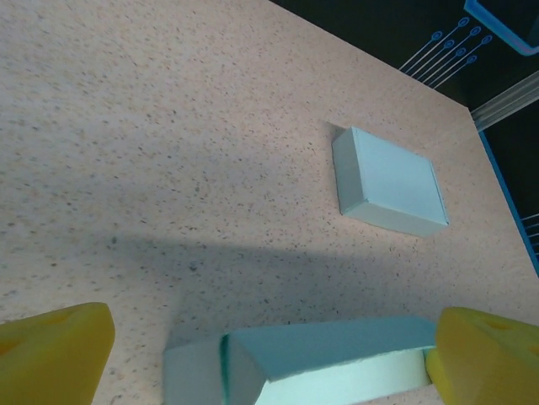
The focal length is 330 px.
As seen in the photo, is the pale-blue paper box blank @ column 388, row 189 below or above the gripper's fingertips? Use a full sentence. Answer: In the photo, the pale-blue paper box blank @ column 388, row 189 is above the gripper's fingertips.
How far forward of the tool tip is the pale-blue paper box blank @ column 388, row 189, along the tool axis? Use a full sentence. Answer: Looking down the gripper's axis, the fingertips are behind the pale-blue paper box blank @ column 388, row 189 by 0.285 m.
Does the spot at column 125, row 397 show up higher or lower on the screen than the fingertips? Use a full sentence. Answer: The spot at column 125, row 397 is lower in the shot.
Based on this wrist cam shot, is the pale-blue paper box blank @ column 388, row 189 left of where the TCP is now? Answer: nope
